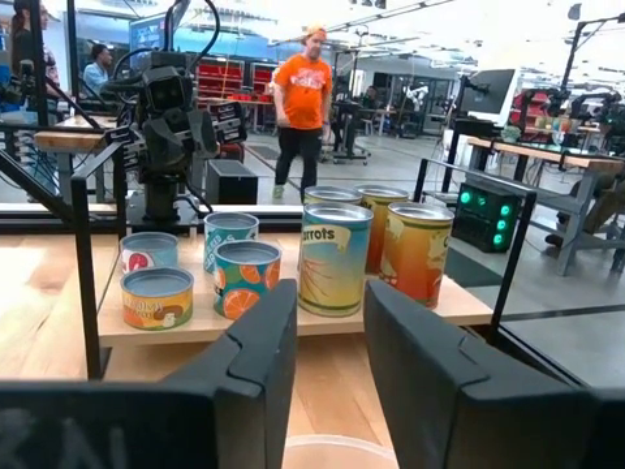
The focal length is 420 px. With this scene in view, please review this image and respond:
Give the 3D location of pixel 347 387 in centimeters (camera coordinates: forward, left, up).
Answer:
(37.4, -3.0, -13.7)

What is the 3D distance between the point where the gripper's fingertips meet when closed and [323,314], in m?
0.309

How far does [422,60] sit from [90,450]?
5.418m

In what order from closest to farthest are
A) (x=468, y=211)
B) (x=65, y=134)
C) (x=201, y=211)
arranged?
1. (x=201, y=211)
2. (x=65, y=134)
3. (x=468, y=211)

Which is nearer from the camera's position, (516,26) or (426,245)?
(426,245)

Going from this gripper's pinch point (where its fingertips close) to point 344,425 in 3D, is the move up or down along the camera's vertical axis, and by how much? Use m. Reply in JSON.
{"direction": "down", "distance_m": 0.133}

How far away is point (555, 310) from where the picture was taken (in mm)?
2580

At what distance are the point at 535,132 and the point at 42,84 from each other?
3312 mm

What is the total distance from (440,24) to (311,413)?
509.6 centimetres

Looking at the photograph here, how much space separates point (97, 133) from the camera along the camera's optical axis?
183.3 cm

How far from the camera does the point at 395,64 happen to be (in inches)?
195.09

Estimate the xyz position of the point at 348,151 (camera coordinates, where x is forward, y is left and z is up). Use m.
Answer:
(4.806, -0.402, 0.947)

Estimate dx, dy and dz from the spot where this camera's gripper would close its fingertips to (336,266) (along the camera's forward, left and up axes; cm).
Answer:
(29.2, -1.8, -1.2)

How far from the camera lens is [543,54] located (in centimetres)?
379.7

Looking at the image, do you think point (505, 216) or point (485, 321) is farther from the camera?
point (505, 216)

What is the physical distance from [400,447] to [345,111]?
5064 mm

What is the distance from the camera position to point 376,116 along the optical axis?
5096 millimetres

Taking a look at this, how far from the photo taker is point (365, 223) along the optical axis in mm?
396

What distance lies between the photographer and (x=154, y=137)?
1.752 feet

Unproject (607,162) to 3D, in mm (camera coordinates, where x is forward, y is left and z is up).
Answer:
(2785, -1904, 468)

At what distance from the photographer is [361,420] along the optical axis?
339 mm

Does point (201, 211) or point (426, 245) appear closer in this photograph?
point (426, 245)

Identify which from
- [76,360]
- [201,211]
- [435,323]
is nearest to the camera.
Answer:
[435,323]

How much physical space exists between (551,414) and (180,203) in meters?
0.806

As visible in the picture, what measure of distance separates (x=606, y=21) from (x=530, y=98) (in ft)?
2.933

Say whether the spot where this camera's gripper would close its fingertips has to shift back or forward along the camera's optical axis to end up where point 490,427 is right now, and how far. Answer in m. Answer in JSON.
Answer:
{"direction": "back", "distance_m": 0.056}

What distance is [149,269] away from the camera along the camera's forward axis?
1.247 feet
